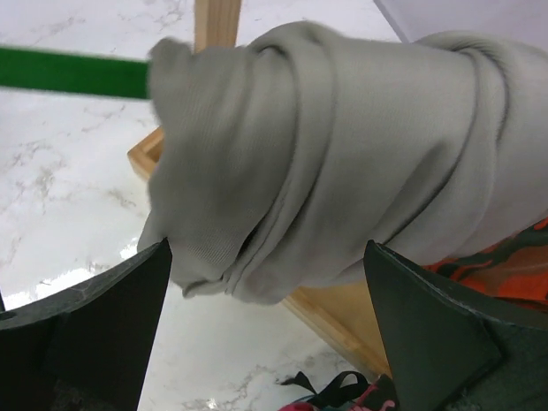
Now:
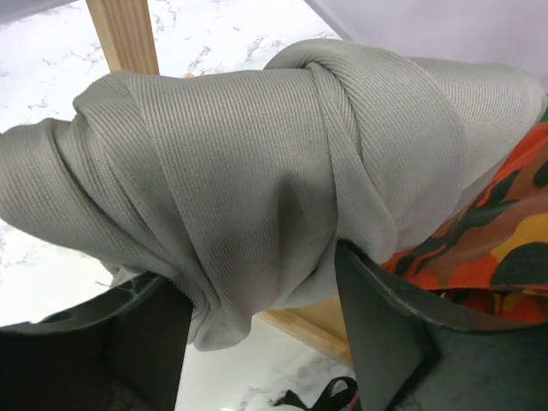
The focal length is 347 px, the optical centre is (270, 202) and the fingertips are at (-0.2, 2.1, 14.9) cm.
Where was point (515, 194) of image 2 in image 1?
out of view
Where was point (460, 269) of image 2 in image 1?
[513, 281]
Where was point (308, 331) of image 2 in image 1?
[326, 321]
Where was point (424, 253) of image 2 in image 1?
[469, 264]
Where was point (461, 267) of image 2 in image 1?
[514, 279]
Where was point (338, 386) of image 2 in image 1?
[348, 379]
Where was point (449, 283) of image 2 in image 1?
[499, 292]
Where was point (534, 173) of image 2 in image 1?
out of view
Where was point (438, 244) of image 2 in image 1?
[484, 259]
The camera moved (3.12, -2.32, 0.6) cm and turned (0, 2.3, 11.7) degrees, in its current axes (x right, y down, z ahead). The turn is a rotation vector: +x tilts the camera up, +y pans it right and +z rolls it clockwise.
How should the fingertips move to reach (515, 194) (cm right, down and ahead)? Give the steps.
Match in image 1: out of view, so can't triangulate
Depth ≈ 23.7 cm
Right of the camera ≈ 17.0 cm
Down from the camera ≈ -0.5 cm
Offset = (right, down, depth) - fingertips = (17.0, -0.5, 23.7) - (-0.2, 2.1, 14.9) = (17.2, -2.6, 8.8) cm
Between the fingers? no
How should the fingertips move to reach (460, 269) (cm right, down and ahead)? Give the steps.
Match in image 1: (513, 281)
Lens distortion: small
Without the rotation = (513, 281) rotated by (0, -2.3, -11.7) degrees = (503, 231)
Shift in x = 503 - 460 = 43 px
Pixels from centre = 503 - 270 = 233 px
Depth = (focal length · move right - pixels from centre · move ahead) / shift = (347 · 3.12 - 233 · 0.6) / 43 = (1082.64 - 139.8) / 43 = 942.84 / 43 = 21.9 cm
Right of the camera ≈ 12.2 cm
Down from the camera ≈ 4.3 cm
Offset = (right, down, depth) - fingertips = (12.2, 4.3, 21.9) - (-0.2, 2.1, 14.9) = (12.4, 2.2, 7.0) cm
Between the fingers? no
